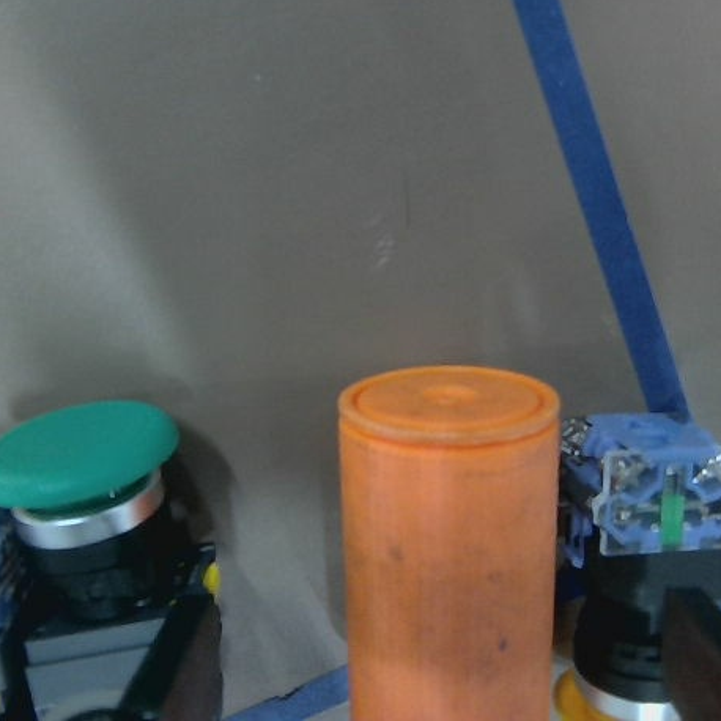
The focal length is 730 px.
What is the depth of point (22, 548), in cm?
14.6
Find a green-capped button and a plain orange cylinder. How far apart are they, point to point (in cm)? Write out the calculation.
Green-capped button: pixel (74, 454), depth ≈ 14.7 cm
Plain orange cylinder: pixel (447, 446), depth ≈ 13.5 cm
Difference across the image ≈ 7.4 cm
Depth difference = 14.7 - 13.5 = 1.2 cm
Straight-line distance = sqrt(difference across the image^2 + depth difference^2) = sqrt(7.4^2 + 1.2^2) = 7.5 cm
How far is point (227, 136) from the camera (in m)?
0.158
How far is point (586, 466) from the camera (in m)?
0.171
